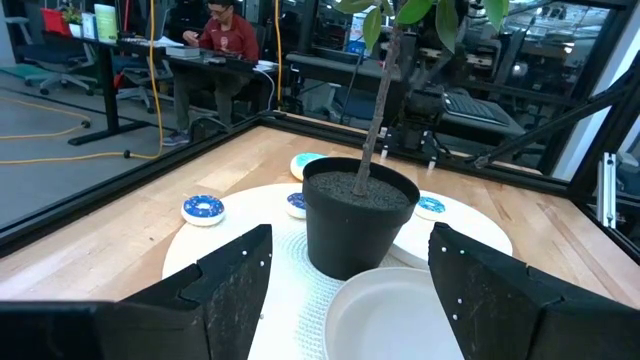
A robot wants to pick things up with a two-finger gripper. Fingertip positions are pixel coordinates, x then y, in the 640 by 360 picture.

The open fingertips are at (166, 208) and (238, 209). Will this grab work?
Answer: Yes

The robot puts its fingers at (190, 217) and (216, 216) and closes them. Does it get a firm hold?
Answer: No

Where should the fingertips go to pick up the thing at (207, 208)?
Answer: [[172, 217], [232, 216]]

